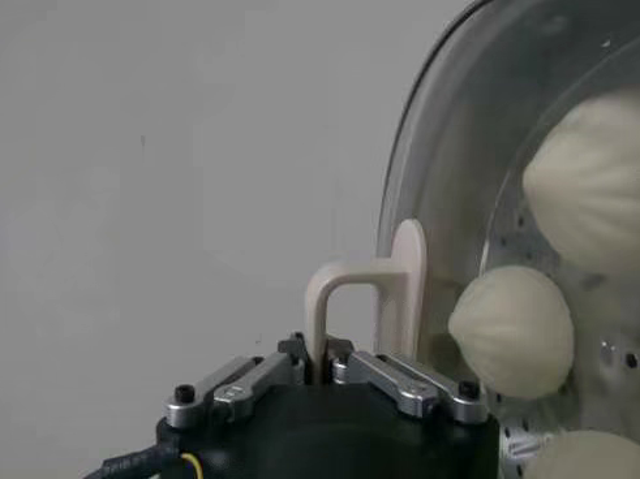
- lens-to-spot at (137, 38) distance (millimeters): 455
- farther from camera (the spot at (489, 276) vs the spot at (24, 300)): spot at (24, 300)
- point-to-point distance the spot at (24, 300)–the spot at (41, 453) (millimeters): 201
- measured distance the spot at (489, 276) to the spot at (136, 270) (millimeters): 388
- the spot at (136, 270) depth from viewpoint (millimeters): 490
